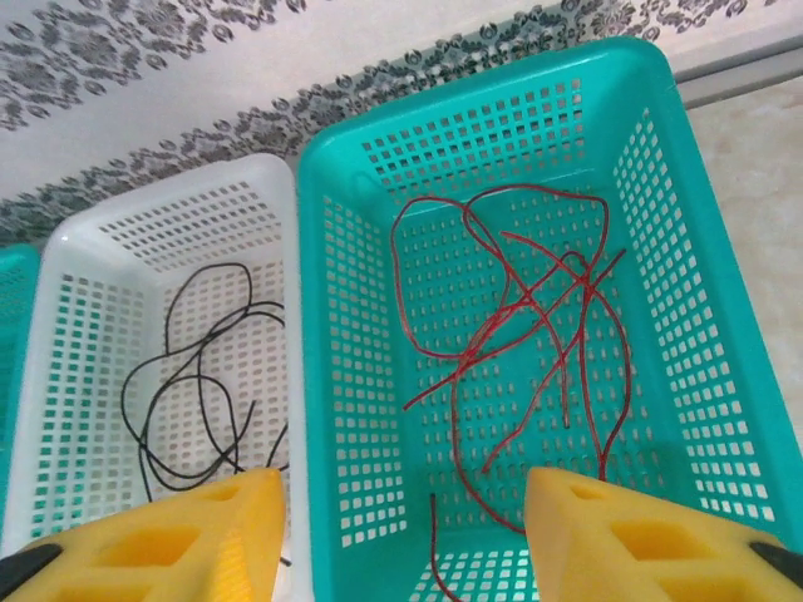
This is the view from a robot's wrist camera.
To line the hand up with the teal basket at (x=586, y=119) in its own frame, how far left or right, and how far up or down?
0.140 metres to the right, then 0.038 metres up.
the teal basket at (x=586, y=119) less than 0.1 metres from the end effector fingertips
No.
